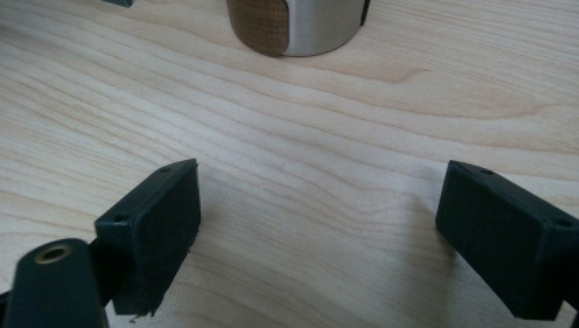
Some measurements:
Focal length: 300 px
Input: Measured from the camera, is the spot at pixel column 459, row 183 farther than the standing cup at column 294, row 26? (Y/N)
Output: N.
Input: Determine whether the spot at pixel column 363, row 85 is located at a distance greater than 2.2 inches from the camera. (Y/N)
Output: Y.
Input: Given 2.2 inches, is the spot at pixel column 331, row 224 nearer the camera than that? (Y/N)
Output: N.
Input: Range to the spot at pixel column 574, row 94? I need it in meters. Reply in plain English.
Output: Measured from the camera, the spot at pixel column 574, row 94 is 0.127 meters away.
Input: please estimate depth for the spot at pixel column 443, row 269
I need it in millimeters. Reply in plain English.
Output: The spot at pixel column 443, row 269 is at a depth of 95 millimeters.
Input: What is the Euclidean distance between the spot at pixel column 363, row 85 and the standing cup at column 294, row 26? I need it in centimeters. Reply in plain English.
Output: In the real scene, the spot at pixel column 363, row 85 and the standing cup at column 294, row 26 are separated by 3.9 centimeters, point to point.
